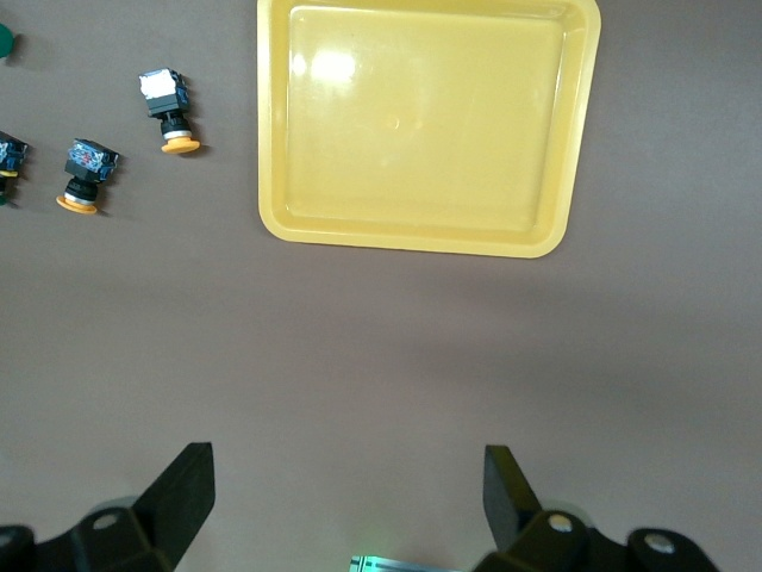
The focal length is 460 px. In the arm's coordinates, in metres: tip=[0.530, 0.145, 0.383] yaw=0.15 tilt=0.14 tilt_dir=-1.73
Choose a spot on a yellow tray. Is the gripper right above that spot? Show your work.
Yellow tray: pixel (422, 122)
Spot straight below the gripper: (385, 256)
Error right in the picture ≈ 0.042 m
Error up in the picture ≈ 0.147 m
Picture right, in the arm's axes = (cos(yaw), sin(yaw)) = (cos(0.15), sin(0.15)) = (0.989, 0.149)
Picture up, in the arm's axes = (-sin(yaw), cos(yaw)) = (-0.149, 0.989)
Move = error right · picture right + error up · picture up = 0.042 · (0.989, 0.149) + 0.147 · (-0.149, 0.989) = (0.020, 0.152) m
Target = tip + move = (0.530, 0.145) + (0.020, 0.152) = (0.550, 0.297) m
Distance to move = √(0.020² + 0.152²) = 0.153 m
Lined up (within 0.02 m)? 0.153 ≥ 0.02, so no
